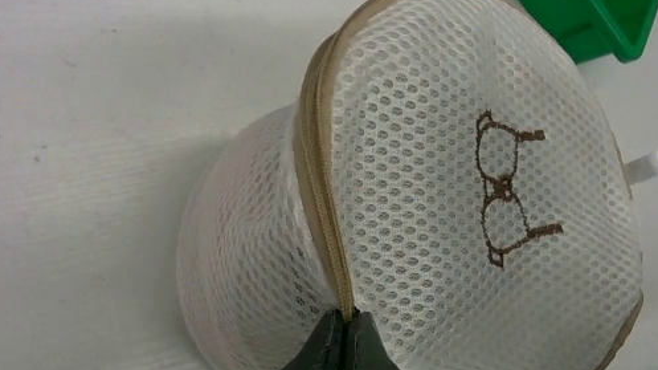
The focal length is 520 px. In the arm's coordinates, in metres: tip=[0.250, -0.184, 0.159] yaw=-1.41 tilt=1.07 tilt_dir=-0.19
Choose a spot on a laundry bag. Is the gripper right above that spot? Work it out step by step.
Laundry bag: at (438, 188)
Spot straight below the gripper: (212, 306)
Error right in the image: about 0.031 m
Error up in the image: about 0.040 m
Image right, in the arm's axes = (cos(yaw), sin(yaw)) = (cos(-1.41), sin(-1.41)) = (0.160, -0.987)
Image up, in the arm's axes = (-sin(yaw), cos(yaw)) = (0.987, 0.160)
Move = error right * image right + error up * image up = 0.031 * (0.160, -0.987) + 0.040 * (0.987, 0.160) = (0.044, -0.024) m
New position = tip + move = (0.250, -0.184) + (0.044, -0.024) = (0.294, -0.208) m
Distance to move = sqrt(0.044^2 + (-0.024)^2) = 0.050 m
Lined up (within 0.02 m)? 0.050 >= 0.02, so no
